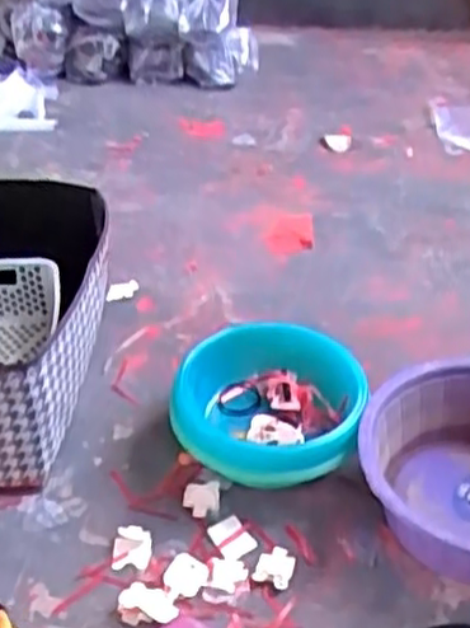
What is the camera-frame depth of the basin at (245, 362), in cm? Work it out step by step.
Edge pixels: (168, 401), (368, 401)
Physical size parallel to the image plane ≈ 24.2 cm
Size in the image = 368 - 168 = 200 px
Focal length ≈ 860 px
Depth = focal length · physical size / size in the image = 860 · 24.2 / 200 = 104.1 cm
